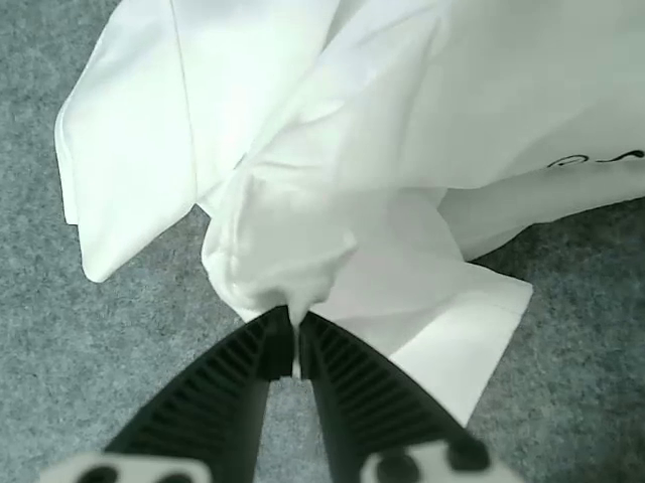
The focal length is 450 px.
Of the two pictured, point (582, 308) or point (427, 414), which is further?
point (582, 308)

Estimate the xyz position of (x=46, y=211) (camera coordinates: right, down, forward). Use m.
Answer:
(-0.131, -0.015, 0.219)

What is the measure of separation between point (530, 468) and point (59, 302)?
8.67 inches

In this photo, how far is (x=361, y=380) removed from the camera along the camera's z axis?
98 millimetres

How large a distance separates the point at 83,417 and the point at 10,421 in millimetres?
47

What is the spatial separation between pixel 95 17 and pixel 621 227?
0.23m

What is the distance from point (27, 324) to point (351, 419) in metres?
0.21

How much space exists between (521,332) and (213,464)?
0.434 feet

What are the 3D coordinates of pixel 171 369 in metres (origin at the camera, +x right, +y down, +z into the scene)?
(-0.069, 0.059, 0.211)

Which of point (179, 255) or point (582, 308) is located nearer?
point (582, 308)

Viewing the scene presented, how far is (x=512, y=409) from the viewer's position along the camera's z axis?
0.17 meters

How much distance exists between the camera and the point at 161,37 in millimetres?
157

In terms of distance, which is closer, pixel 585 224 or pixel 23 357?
pixel 585 224

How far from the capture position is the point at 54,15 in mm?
210

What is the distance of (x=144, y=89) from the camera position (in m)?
0.16

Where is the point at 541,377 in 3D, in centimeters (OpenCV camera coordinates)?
(8.3, 5.1, 17.2)

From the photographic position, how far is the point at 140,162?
15.4 centimetres

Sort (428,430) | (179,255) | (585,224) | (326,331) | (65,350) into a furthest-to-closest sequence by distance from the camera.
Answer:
(65,350) > (179,255) > (585,224) > (326,331) > (428,430)

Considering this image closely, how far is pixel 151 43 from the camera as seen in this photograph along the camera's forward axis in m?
0.16

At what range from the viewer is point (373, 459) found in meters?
0.08

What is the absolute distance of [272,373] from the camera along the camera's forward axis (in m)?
0.12

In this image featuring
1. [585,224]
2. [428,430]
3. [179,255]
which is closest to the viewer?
[428,430]

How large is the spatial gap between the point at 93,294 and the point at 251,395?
0.15m
